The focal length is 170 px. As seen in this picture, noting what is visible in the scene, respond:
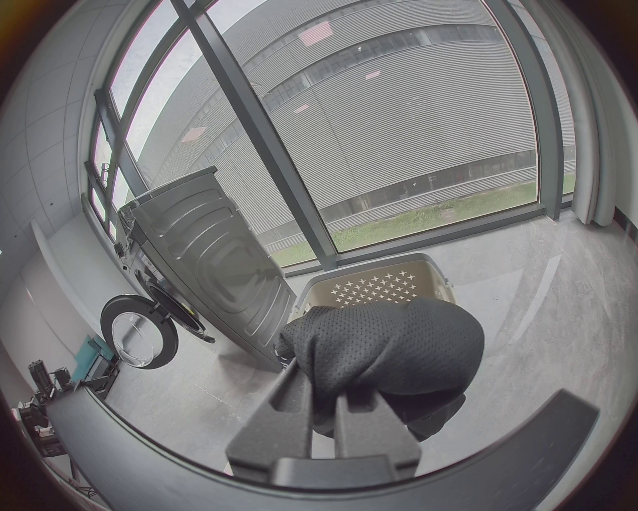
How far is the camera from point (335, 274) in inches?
20.26

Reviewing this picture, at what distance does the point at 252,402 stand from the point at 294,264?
980 mm

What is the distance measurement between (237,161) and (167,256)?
76.7cm

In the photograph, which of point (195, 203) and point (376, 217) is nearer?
point (195, 203)

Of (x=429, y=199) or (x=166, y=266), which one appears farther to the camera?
(x=429, y=199)

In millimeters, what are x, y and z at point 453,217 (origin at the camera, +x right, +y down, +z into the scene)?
(790, -224, 846)

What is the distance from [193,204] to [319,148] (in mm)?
659

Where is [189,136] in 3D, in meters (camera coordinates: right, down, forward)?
(-0.856, -0.786, 0.828)

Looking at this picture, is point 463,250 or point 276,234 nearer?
point 463,250

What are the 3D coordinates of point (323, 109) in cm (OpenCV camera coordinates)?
(2.0, -70.4, 68.3)

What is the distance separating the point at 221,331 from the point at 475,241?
4.069ft

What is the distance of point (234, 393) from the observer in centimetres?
65.3

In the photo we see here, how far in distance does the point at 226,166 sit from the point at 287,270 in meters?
0.861

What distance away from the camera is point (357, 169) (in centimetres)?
84.0

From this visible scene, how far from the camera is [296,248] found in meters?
1.258

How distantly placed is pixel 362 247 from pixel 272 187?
67.2cm

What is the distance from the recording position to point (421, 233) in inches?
36.91

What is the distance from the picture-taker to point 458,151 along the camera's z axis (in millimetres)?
636

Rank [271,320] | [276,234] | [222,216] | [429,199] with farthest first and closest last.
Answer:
[276,234] > [429,199] > [271,320] > [222,216]

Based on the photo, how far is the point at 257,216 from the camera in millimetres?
1151

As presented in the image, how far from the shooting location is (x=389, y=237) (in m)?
1.032

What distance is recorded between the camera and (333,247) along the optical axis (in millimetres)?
1139

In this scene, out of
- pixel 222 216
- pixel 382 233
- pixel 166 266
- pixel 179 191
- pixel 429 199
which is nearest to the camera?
pixel 166 266
